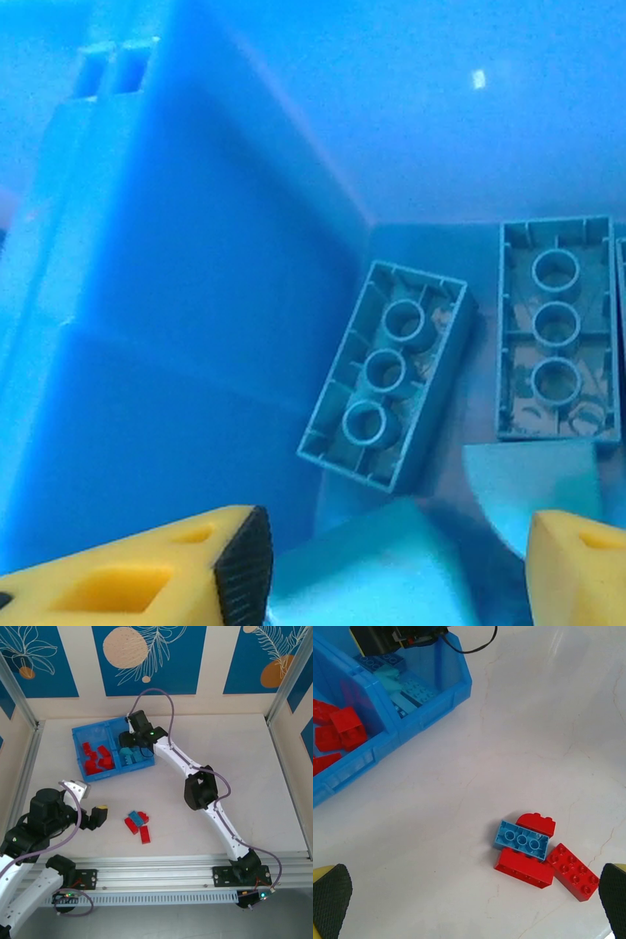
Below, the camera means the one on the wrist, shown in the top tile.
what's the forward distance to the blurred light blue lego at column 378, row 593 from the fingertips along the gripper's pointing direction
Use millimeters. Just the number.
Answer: 24
